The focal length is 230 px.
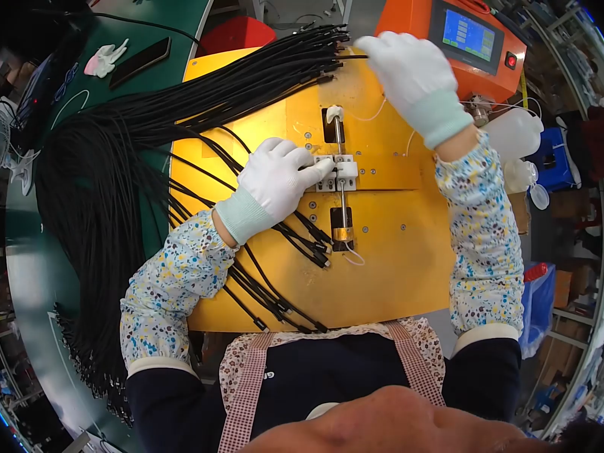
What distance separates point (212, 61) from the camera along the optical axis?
32.1 cm

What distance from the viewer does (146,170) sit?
12.02 inches

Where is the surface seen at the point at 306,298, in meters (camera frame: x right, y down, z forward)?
(0.006, 0.099, 0.310)

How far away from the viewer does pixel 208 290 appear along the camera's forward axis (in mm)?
285

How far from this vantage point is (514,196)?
297mm

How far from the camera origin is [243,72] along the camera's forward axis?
0.295 meters

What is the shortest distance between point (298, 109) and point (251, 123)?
0.241 feet

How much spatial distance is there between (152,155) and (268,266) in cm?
26.0

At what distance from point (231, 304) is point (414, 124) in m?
0.311

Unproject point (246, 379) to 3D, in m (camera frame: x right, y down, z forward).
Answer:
(-0.061, 0.165, 0.206)

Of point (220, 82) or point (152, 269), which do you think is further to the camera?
point (220, 82)

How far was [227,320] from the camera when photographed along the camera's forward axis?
0.298 meters

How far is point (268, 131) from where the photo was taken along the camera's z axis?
1.042 feet

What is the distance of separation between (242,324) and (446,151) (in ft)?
1.064

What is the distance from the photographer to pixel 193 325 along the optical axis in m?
0.300

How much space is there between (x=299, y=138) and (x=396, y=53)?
19.1 cm

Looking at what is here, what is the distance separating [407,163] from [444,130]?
0.163 metres

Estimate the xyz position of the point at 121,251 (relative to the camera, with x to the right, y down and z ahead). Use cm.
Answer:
(-27.1, 3.5, 26.8)

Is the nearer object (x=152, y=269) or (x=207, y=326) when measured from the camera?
(x=152, y=269)

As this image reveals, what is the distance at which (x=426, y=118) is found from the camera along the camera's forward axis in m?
0.163
